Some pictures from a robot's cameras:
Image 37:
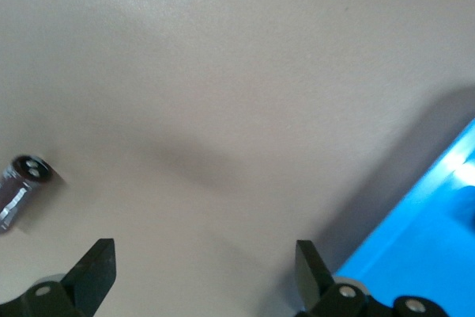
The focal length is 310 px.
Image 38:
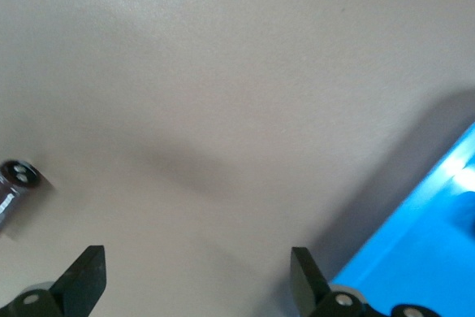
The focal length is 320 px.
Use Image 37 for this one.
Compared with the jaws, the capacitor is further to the left in the image.
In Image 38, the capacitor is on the left.
